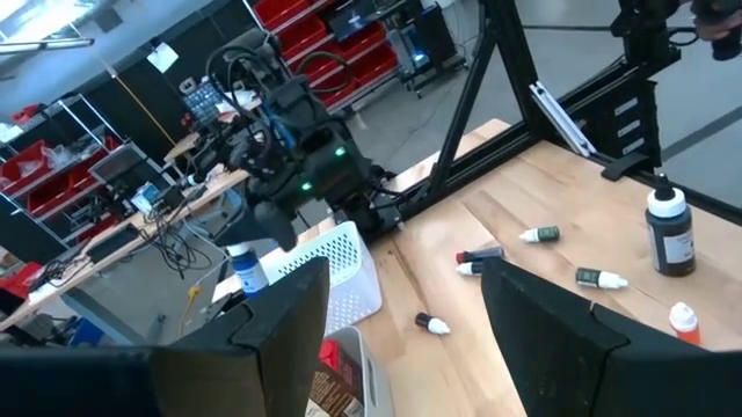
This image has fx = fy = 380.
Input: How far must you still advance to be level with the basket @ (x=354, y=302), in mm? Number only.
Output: 345
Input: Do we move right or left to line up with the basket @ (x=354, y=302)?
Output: left
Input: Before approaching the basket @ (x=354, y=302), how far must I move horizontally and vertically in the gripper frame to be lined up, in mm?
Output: 39 left; 238 down
